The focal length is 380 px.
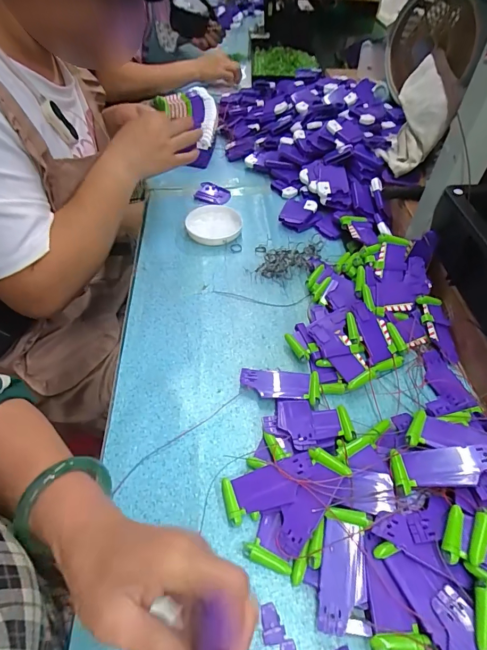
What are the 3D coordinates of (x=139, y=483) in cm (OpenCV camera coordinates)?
(-10.4, 15.8, 38.3)

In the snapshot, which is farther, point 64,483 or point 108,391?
point 108,391

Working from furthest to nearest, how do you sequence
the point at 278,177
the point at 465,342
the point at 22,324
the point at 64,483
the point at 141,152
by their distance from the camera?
the point at 278,177 → the point at 22,324 → the point at 141,152 → the point at 465,342 → the point at 64,483

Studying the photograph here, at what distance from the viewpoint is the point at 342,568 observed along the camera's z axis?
1.055 feet

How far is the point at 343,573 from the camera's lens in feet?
1.05

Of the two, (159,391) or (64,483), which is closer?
(64,483)

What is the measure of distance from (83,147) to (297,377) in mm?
498

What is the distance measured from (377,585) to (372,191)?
54.5 cm

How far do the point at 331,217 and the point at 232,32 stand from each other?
3.035ft

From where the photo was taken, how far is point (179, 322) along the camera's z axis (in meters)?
0.52

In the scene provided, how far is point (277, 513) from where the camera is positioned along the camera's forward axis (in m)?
0.35

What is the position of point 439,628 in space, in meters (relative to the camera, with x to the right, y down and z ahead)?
(0.143, 0.221, 0.281)

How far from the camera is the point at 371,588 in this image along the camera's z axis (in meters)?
0.31

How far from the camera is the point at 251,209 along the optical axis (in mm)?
692

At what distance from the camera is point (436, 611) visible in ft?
0.94

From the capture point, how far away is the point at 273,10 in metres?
1.04

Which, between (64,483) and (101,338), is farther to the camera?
(101,338)

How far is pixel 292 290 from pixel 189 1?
407 mm

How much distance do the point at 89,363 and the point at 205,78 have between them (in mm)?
832

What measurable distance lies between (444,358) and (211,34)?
1209 mm

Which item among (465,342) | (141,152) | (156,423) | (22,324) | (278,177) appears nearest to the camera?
(156,423)

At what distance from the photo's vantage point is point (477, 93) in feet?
1.30

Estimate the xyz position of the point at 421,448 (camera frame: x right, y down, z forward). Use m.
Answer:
(0.167, 0.116, 0.361)
